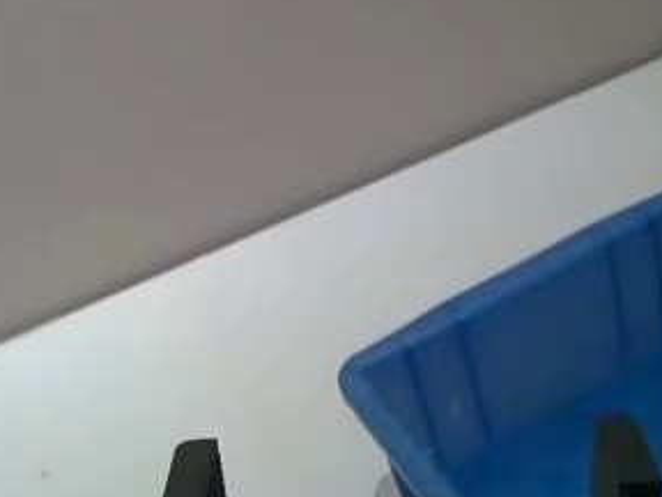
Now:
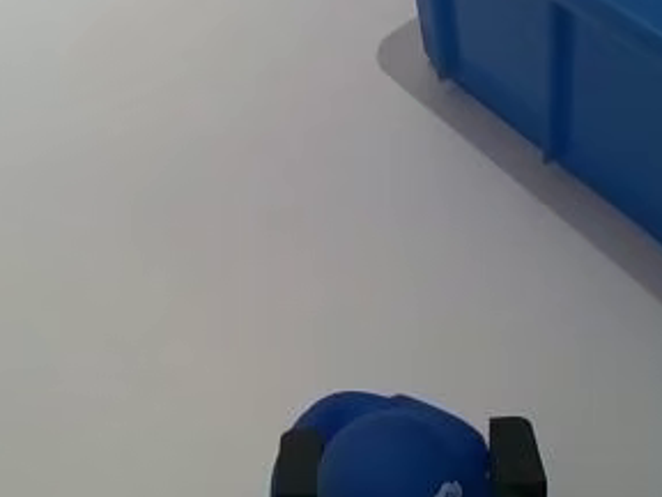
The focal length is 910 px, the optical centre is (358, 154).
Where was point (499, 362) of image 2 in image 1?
out of view
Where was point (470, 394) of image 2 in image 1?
out of view
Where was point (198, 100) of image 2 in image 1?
out of view
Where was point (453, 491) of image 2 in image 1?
out of view
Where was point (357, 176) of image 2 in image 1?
out of view
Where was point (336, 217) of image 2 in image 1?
out of view
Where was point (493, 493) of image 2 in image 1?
out of view
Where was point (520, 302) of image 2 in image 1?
out of view
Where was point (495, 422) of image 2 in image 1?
out of view
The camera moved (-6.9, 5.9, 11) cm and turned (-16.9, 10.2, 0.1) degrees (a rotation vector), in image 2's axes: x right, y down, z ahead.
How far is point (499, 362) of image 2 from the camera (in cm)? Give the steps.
Match in image 1: out of view, so can't triangulate
Depth by eye ≈ 20.8 cm
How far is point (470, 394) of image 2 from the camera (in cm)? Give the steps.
Match in image 1: out of view, so can't triangulate
Depth by eye ≈ 20.4 cm
